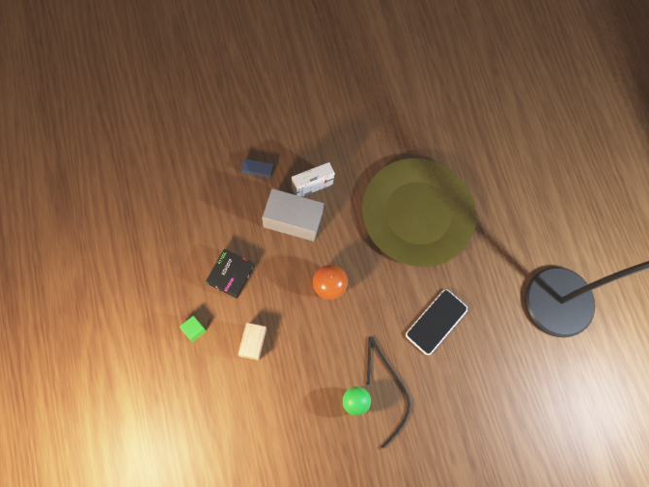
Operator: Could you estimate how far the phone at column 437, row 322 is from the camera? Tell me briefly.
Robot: The phone at column 437, row 322 sits about 137 cm away.
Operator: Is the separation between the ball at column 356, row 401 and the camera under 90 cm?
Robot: No
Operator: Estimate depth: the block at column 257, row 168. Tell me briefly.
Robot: About 144 cm.
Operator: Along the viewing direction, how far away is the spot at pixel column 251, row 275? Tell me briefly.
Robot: Roughly 138 cm from the viewpoint.
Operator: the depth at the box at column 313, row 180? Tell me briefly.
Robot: 139 cm from the camera.
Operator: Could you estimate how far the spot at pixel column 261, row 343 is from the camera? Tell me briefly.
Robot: Around 130 cm.
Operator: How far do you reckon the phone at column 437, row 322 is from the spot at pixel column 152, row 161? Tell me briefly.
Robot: Roughly 73 cm in a straight line.
